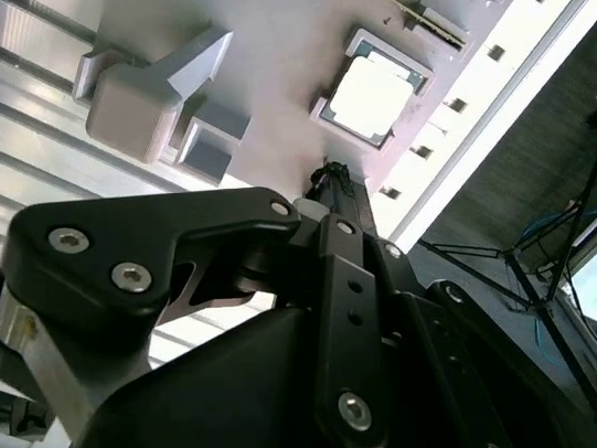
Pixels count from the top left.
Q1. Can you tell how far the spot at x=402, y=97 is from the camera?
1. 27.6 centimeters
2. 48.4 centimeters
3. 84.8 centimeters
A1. 1

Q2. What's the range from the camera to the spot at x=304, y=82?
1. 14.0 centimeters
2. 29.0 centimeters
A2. 2

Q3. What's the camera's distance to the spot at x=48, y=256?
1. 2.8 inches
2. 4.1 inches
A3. 1

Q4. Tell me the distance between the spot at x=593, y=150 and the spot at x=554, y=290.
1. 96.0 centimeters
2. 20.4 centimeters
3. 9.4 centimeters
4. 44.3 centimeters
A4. 4

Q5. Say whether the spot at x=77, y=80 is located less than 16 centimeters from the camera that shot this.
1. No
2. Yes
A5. 1

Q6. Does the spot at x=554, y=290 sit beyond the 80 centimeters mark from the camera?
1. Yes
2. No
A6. 1

